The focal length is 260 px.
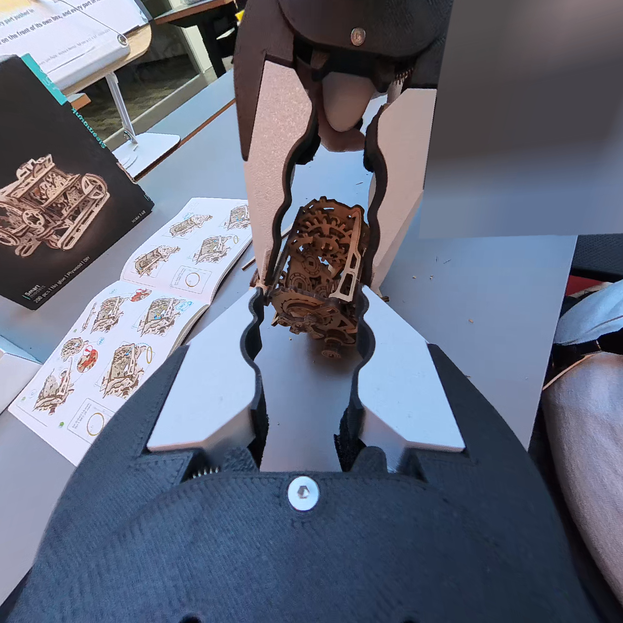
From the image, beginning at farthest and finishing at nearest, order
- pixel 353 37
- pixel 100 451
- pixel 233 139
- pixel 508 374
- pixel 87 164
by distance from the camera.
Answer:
1. pixel 233 139
2. pixel 87 164
3. pixel 508 374
4. pixel 353 37
5. pixel 100 451

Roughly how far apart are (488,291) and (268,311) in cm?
17.3

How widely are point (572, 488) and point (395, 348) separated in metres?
0.207

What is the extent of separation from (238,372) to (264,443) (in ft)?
0.373

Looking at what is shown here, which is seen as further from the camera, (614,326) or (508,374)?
(614,326)

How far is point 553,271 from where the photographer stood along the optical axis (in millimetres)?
188

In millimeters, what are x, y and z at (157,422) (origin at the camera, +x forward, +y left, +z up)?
(68, 40, -29)

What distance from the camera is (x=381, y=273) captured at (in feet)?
0.486

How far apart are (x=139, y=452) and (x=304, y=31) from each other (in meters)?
0.159

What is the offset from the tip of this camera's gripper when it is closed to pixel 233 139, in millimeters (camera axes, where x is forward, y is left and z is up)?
(292, 132, 278)

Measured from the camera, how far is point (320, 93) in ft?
0.474

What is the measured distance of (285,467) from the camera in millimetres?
162

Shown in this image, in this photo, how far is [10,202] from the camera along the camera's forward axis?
0.868 feet

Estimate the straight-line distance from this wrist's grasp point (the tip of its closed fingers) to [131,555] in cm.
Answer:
12.6

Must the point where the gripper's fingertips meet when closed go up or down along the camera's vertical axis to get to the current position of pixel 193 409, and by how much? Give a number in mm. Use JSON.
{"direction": "down", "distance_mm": 41}

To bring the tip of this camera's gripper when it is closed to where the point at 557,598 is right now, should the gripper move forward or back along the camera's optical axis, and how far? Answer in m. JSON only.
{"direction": "back", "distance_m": 0.111}

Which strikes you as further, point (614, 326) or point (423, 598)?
point (614, 326)

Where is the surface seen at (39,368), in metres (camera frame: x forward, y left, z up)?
(0.257, 0.268, -0.056)

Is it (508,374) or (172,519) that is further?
(508,374)

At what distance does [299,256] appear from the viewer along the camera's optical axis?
0.538 ft

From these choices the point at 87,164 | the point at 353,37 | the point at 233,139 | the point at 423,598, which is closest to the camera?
the point at 423,598

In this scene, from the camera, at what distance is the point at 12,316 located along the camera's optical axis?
31.9cm

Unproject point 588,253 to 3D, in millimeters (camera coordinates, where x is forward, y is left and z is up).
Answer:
(312, -330, 69)

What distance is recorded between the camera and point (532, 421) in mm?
145

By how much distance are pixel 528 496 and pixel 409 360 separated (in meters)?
0.041

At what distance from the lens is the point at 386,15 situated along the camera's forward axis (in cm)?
10.5

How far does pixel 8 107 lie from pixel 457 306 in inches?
16.99
